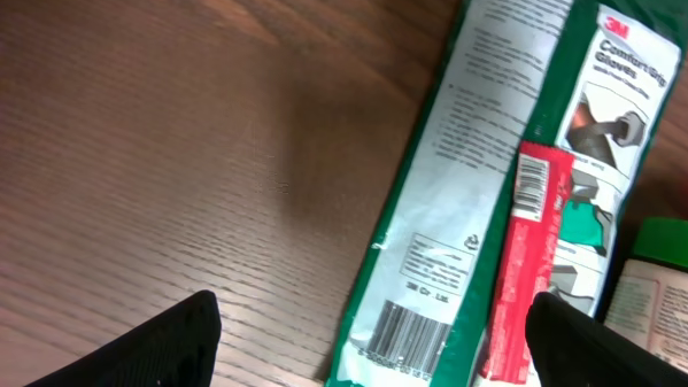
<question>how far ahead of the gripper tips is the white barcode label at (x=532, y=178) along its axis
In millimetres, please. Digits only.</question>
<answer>104</answer>
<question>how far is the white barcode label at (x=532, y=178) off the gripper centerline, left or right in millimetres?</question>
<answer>right 85</answer>
